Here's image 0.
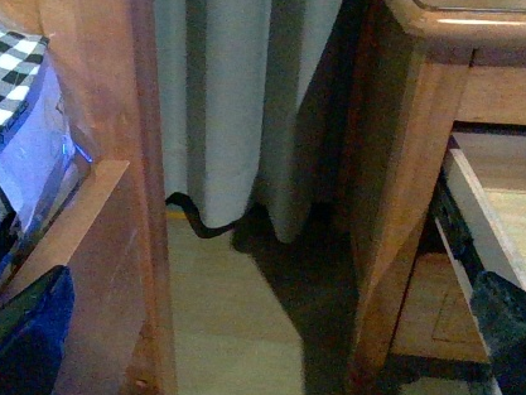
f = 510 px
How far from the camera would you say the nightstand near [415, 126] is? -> 16.8 inches
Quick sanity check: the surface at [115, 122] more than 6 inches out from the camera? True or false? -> True
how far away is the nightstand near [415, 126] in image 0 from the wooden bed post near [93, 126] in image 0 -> 10.2 inches
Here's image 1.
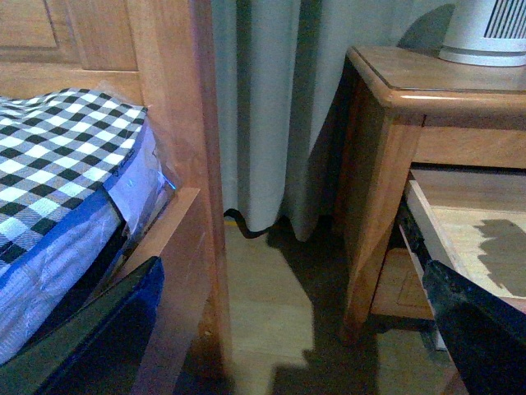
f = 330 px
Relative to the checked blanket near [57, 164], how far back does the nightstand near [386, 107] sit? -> 6.3 inches
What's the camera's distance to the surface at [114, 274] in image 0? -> 13.4 inches
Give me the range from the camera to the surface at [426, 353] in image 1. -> 24.5 inches
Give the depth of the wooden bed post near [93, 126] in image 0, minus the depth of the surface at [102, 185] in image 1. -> 4.8 inches
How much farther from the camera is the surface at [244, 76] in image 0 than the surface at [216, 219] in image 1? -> 13.7 inches
